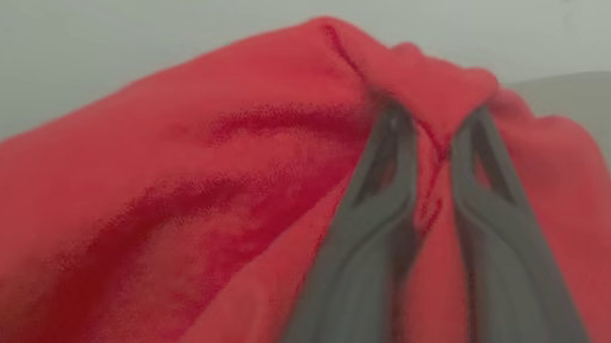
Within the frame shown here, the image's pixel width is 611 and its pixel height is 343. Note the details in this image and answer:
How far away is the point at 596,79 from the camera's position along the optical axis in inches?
23.16

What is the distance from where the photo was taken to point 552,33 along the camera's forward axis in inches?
30.38

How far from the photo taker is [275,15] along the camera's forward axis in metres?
0.608

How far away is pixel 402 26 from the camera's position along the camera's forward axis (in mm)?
669

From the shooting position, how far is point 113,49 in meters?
0.576

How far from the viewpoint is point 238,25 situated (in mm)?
601

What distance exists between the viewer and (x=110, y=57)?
58.1cm
